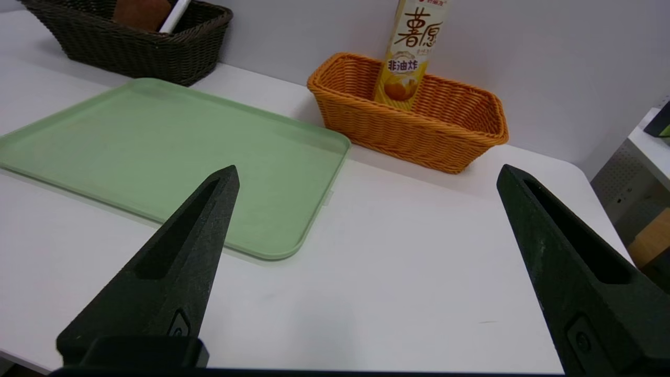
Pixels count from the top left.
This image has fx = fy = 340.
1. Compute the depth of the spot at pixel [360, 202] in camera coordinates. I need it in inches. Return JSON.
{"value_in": 17.1}
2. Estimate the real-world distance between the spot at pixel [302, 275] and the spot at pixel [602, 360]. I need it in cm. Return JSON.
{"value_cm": 28.6}
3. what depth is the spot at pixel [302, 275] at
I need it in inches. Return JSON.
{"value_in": 13.2}
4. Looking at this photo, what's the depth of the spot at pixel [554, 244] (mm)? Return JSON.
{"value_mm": 85}
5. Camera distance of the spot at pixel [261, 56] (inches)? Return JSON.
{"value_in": 26.5}
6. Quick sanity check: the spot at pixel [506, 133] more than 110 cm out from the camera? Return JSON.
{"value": false}
